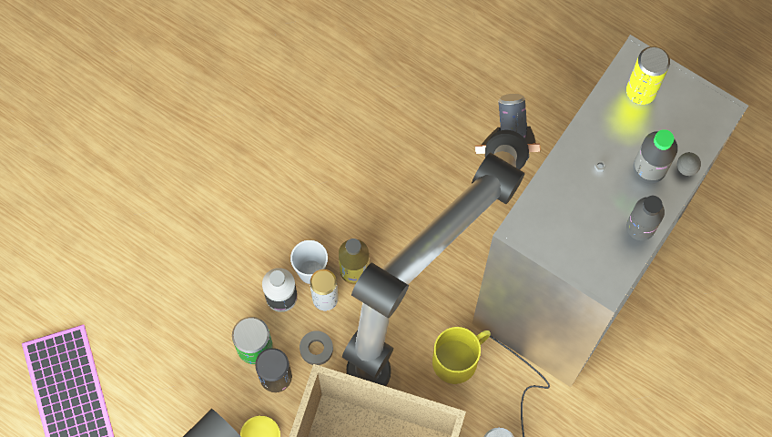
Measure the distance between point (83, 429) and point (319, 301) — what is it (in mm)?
533

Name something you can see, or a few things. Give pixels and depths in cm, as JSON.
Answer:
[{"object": "bottle", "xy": [279, 289], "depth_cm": 305.5}]

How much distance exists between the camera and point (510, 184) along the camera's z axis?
2.814 metres

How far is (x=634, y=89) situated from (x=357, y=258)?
713mm

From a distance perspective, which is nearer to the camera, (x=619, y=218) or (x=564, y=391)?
(x=619, y=218)

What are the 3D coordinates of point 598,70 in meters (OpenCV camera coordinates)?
(0.459, -0.319, 3.332)

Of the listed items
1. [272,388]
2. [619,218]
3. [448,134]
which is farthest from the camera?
[448,134]

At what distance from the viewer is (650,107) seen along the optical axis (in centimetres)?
264.7

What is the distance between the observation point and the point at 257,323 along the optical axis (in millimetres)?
3046

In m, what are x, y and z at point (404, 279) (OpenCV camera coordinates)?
(0.032, 0.106, 2.657)

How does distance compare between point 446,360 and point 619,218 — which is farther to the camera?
point 446,360

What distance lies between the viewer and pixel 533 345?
302.0 centimetres

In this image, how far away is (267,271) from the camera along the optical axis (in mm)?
3192

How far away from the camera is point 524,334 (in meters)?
2.988

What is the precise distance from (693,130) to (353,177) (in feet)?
2.822

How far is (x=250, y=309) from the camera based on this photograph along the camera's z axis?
10.394 feet

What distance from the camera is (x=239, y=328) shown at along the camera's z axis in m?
3.043

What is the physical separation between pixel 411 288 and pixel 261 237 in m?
0.329
